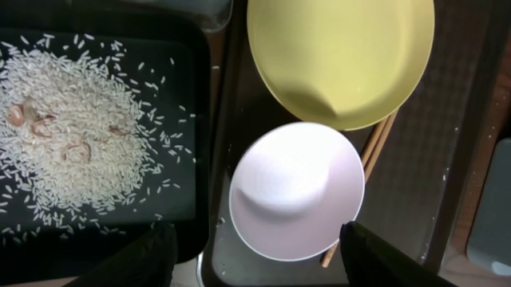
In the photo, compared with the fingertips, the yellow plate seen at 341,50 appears higher.
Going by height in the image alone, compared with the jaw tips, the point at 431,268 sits lower.
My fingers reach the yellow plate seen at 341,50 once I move 0.081 m to the right, 0.043 m up and 0.194 m forward.
